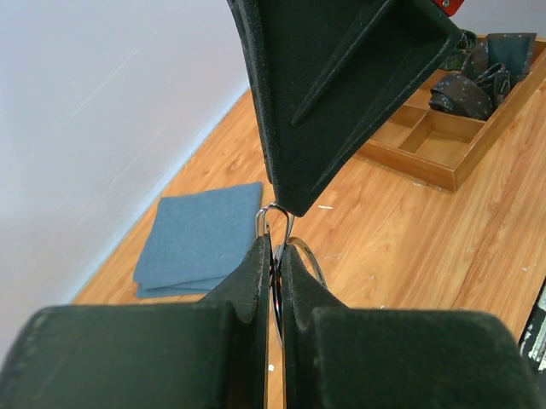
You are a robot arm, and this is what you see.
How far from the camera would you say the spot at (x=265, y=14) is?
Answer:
It's roughly 9.5 centimeters from the lens.
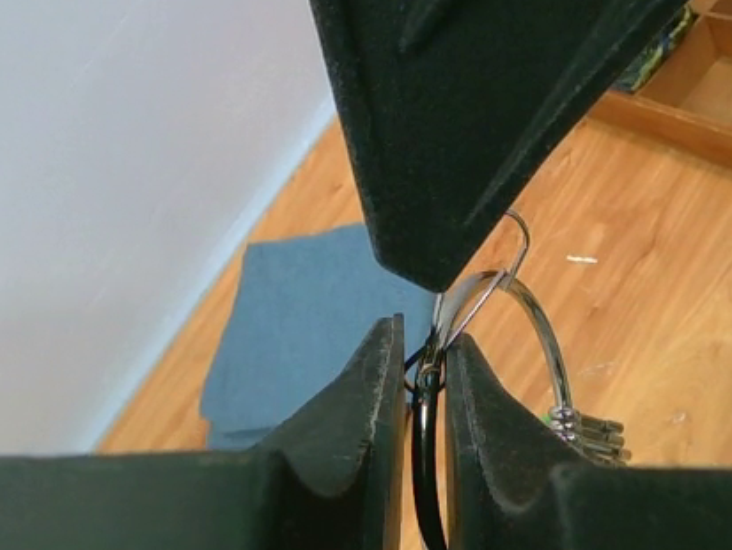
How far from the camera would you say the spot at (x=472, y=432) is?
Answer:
It's roughly 8.7 centimeters from the lens.
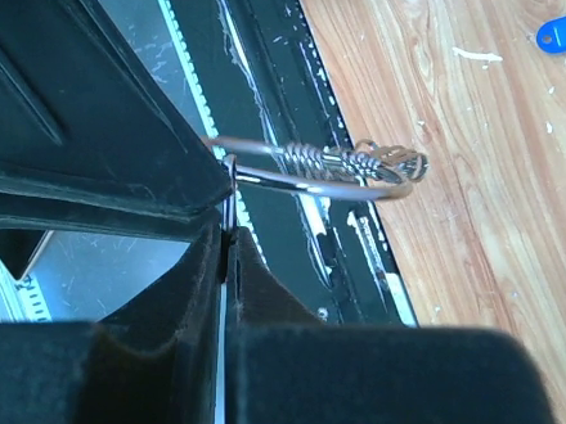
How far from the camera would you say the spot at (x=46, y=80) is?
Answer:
It's roughly 10.3 centimeters from the lens.
